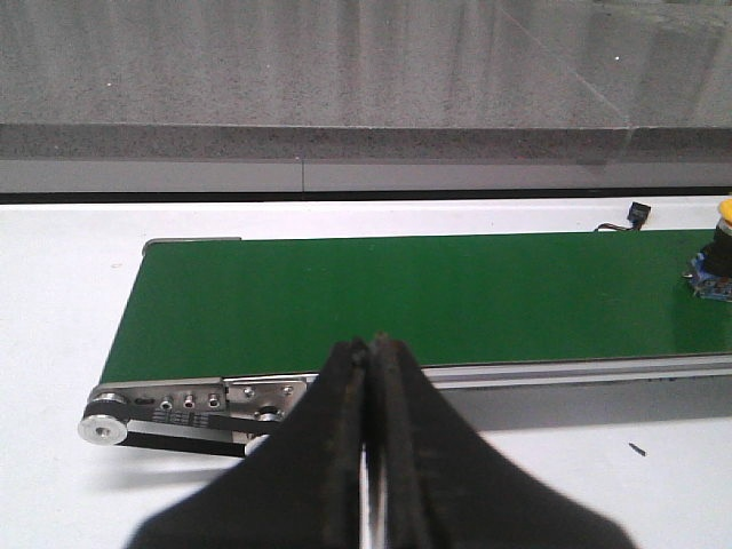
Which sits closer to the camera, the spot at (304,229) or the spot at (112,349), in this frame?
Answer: spot at (112,349)
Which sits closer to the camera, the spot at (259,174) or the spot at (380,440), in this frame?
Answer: spot at (380,440)
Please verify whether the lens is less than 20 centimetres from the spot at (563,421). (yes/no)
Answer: No.
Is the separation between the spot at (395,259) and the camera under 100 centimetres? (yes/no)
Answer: Yes.
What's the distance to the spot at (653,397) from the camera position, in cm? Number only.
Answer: 45.1
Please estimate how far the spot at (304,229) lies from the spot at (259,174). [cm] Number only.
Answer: 8.9
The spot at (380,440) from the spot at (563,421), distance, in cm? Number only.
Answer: 38.3
